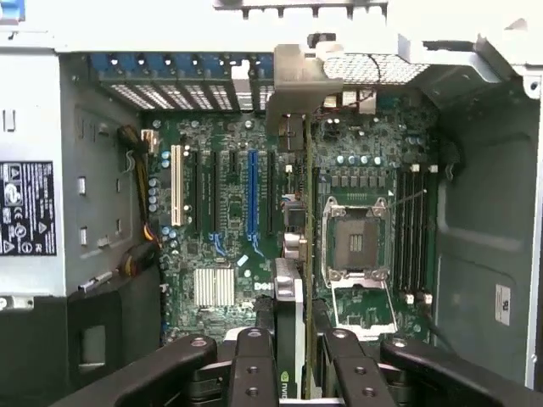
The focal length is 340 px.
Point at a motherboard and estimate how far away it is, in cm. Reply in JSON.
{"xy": [231, 191], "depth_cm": 37.0}
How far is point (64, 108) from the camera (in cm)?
22.7
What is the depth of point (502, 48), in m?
0.222
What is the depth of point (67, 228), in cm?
23.1
